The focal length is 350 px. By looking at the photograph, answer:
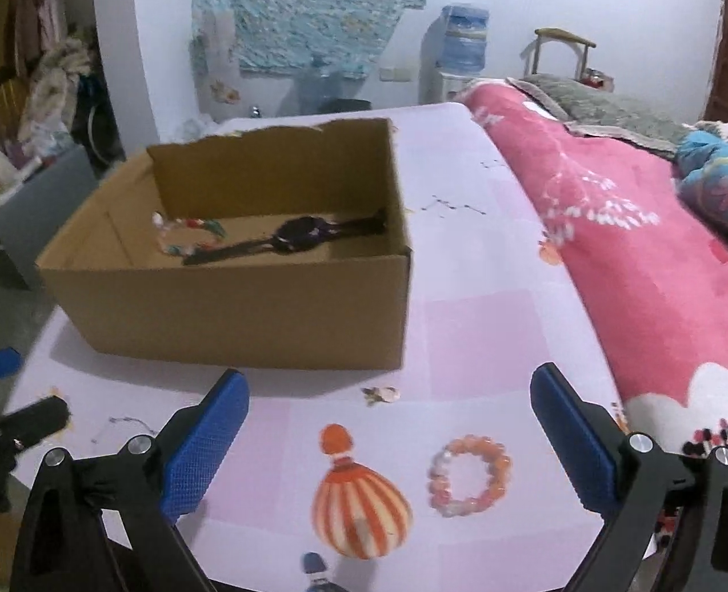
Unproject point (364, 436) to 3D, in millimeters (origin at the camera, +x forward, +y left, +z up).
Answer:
(227, 1, -95)

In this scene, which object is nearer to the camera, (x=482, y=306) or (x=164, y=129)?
(x=482, y=306)

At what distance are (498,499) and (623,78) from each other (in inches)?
104.10

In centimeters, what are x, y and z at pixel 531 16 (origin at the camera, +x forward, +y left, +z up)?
(138.1, -94.5, 160.1)

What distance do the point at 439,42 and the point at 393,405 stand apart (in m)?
2.06

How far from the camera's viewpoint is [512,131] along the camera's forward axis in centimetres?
51.4

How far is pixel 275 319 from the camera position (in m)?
0.22

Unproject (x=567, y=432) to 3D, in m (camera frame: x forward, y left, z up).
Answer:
(0.079, -0.054, -0.038)

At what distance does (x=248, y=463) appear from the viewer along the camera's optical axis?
214mm

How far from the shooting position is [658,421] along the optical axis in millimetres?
176

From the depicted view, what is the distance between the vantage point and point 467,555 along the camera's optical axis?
163 mm

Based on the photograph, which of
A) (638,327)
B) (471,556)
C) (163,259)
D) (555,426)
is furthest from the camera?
(163,259)

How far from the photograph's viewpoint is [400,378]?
0.26 m

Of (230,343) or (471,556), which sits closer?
(471,556)

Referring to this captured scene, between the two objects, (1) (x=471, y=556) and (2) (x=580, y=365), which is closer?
(1) (x=471, y=556)

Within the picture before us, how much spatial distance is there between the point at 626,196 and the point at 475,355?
0.35 m

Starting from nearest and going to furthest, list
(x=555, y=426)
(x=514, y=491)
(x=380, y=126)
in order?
(x=555, y=426), (x=514, y=491), (x=380, y=126)

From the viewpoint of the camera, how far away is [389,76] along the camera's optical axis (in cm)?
177.0

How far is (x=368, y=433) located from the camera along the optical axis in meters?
0.23

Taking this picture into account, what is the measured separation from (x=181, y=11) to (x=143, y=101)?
0.62 meters

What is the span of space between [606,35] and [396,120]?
2.05m

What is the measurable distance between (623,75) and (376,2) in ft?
5.51

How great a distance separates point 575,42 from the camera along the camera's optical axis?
56.09 inches
